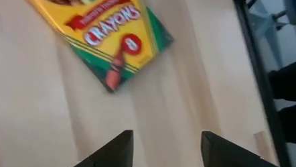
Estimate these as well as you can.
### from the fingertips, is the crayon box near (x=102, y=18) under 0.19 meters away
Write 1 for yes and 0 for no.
1

